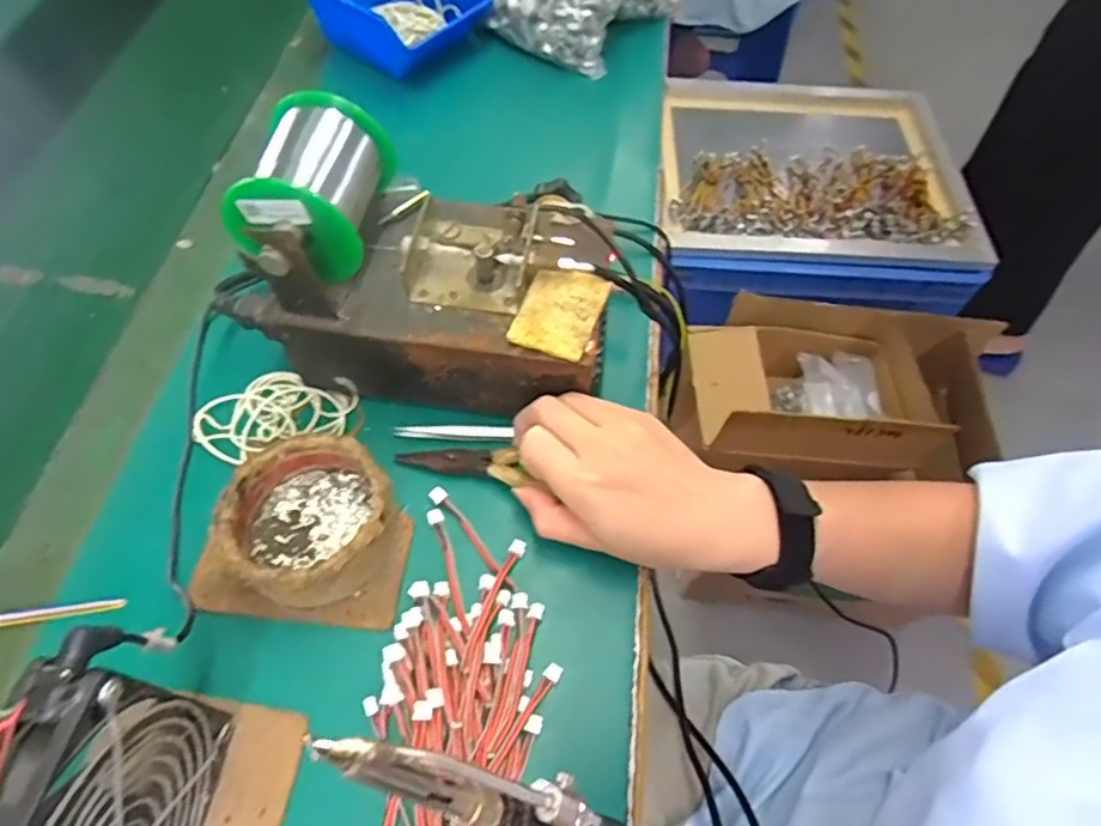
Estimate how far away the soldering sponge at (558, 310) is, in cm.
36.7
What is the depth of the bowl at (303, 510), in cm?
35.5
